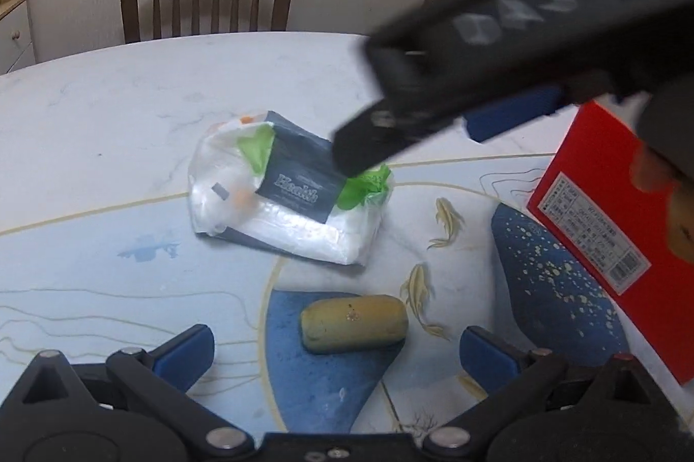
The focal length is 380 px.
(1) The length of the yellow-olive roll near (353, 323) is what?
Solution: About 5.1 cm.
(2) From this photo, how wide is the yellow-olive roll near (353, 323)?
Solution: About 2.6 cm.
(3) How far does the camera sit from the red box near (653, 258)?
Solution: About 19.7 cm.
(4) what is distance of the white plastic pack near (286, 204) to the camera
Solution: About 20.4 cm.
(5) dist the yellow-olive roll near (353, 323) to the red box near (653, 258)?
Solution: About 21.4 cm.
